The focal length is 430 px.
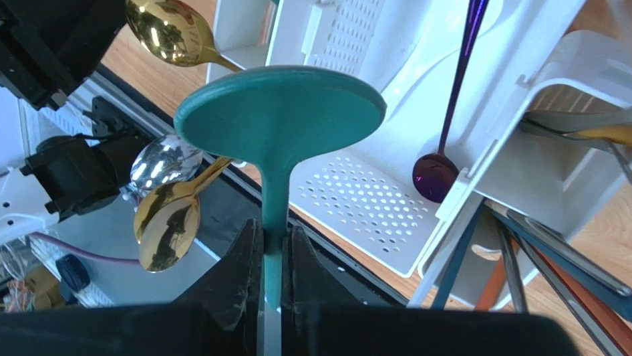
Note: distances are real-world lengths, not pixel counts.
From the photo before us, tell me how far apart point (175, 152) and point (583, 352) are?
14.19 inches

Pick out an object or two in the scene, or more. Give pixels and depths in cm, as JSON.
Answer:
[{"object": "white ceramic spoon", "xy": [429, 37], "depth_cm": 31.9}, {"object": "purple spoon", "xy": [459, 67], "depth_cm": 30.3}, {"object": "teal spoon", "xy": [278, 116], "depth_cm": 10.6}, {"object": "white caddy", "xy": [359, 187], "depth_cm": 36.1}]

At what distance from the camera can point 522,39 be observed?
29.1cm

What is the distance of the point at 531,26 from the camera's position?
0.935 ft

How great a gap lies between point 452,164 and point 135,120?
1.317ft

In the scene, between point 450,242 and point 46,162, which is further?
point 46,162

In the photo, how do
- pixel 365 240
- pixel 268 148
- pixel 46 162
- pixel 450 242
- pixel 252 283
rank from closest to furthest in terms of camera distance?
pixel 252 283
pixel 268 148
pixel 450 242
pixel 365 240
pixel 46 162

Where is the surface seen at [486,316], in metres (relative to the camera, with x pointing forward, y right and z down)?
(0.035, 0.013, 0.011)

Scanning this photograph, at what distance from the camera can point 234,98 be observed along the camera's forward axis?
0.326 ft

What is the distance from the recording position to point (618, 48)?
9.30 inches

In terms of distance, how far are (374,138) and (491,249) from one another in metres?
0.17

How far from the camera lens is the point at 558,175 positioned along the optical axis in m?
0.24

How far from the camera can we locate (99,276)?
809 millimetres

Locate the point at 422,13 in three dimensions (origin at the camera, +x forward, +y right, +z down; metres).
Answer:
(0.315, 0.076, -0.118)

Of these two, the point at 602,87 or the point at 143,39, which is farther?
the point at 143,39

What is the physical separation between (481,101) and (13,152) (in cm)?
79.9

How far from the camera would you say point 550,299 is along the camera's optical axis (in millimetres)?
364

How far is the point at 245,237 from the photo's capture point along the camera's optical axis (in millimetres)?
121
